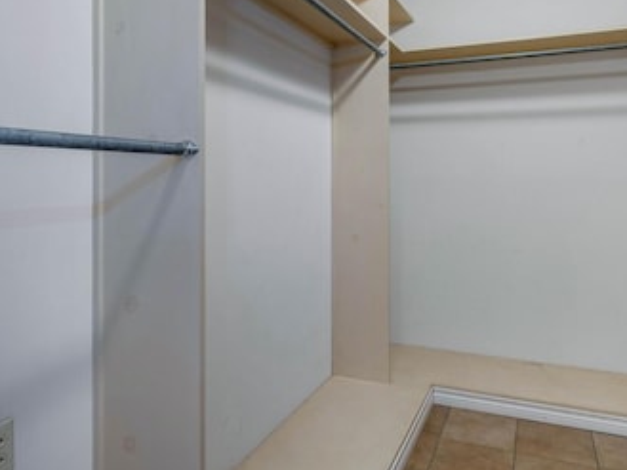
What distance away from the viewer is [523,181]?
264 cm

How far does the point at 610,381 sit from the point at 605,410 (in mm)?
357

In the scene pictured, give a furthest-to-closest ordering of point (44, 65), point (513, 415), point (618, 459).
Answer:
point (513, 415) → point (618, 459) → point (44, 65)

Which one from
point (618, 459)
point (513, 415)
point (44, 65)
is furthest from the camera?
point (513, 415)

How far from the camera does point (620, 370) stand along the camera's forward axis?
8.38ft

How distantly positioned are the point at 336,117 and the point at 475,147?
957mm

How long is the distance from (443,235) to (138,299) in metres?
2.18

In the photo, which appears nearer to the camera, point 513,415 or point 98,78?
point 98,78

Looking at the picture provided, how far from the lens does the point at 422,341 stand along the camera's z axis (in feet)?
9.85

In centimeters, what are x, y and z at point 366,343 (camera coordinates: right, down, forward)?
(29, 55, 247)

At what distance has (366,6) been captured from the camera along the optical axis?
223 cm

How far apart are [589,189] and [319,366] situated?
1.81m

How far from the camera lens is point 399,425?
2.08m

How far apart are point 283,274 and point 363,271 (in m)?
0.54

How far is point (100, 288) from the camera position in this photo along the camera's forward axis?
1139 mm

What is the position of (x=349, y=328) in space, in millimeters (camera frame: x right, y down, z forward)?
(205, 482, 2503)

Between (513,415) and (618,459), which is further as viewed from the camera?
(513,415)

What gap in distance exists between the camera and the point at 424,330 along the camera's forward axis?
2992 mm

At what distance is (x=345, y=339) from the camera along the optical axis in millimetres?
2517

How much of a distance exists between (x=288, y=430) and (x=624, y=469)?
4.57ft

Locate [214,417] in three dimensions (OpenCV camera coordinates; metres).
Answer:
(-0.34, 0.62, 1.68)

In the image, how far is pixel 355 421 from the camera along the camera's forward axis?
6.99ft

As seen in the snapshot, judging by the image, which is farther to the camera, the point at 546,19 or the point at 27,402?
the point at 546,19
